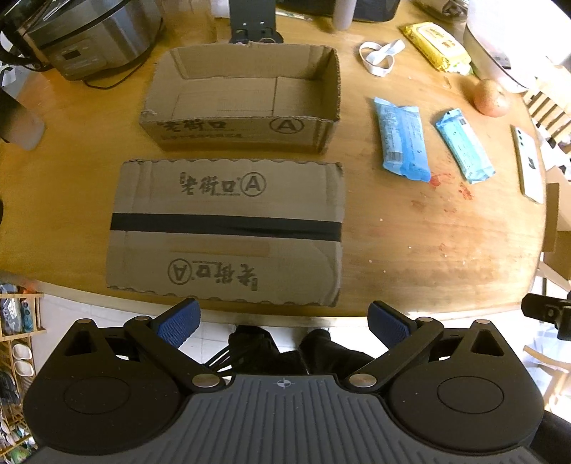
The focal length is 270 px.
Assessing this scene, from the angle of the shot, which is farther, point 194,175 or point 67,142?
point 67,142

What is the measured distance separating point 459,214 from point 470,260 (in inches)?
2.54

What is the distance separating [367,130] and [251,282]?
0.250 meters

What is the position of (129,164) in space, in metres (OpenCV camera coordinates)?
(-0.149, -0.080, 0.218)

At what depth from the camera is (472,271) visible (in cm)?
29.1

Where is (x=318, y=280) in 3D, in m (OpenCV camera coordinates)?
(0.029, 0.027, 0.216)

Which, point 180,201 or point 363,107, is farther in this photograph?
point 363,107

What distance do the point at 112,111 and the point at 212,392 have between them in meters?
0.434

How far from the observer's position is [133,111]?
309 millimetres

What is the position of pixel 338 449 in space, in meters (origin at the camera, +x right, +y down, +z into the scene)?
(0.011, 0.039, 0.039)

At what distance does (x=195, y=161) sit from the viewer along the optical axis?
22.0 cm

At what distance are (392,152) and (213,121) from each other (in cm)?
20.8

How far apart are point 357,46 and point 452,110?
18.7cm

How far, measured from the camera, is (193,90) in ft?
1.005

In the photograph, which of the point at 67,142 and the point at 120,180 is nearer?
the point at 120,180

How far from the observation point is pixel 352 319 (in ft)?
0.944

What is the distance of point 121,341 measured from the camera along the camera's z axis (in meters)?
0.080

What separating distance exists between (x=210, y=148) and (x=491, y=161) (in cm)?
42.6

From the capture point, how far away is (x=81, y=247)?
11.39 inches

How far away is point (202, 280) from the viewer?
0.211 m

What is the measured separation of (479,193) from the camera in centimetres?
30.2
